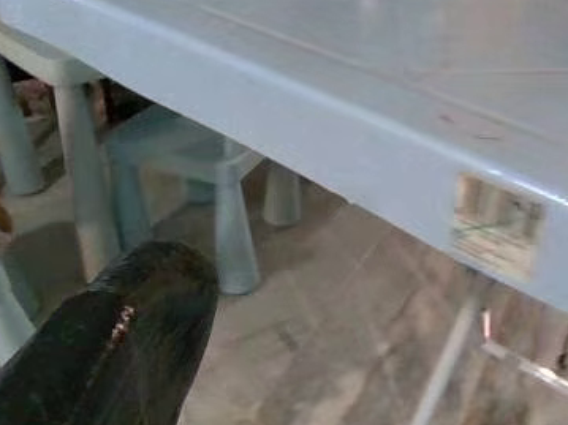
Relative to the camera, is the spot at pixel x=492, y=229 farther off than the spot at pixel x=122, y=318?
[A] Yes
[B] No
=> A
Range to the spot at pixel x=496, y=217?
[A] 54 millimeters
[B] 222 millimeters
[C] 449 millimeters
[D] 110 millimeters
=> B
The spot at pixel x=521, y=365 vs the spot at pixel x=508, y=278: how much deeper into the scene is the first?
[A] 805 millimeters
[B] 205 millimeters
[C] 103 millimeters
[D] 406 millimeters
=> A
